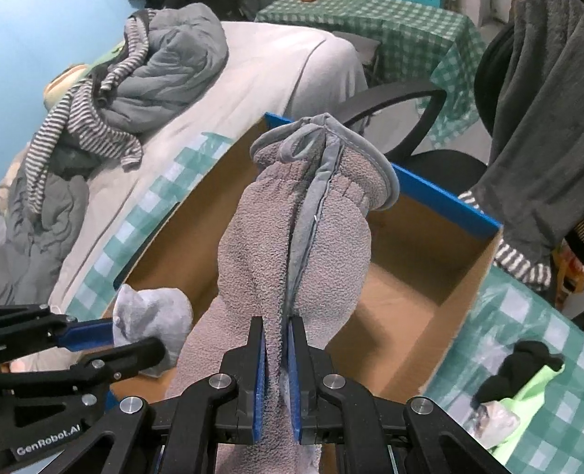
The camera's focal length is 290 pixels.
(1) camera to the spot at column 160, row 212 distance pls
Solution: approx. 0.385 m
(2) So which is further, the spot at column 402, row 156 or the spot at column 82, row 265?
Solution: the spot at column 82, row 265
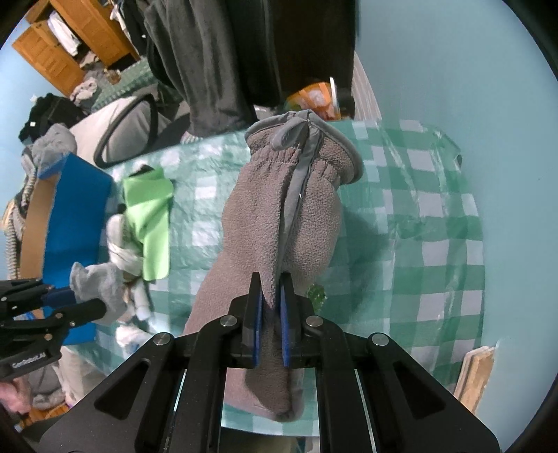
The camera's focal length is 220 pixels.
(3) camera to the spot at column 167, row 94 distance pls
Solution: approx. 1.252 m
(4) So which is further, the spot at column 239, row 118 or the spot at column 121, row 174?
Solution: the spot at column 239, row 118
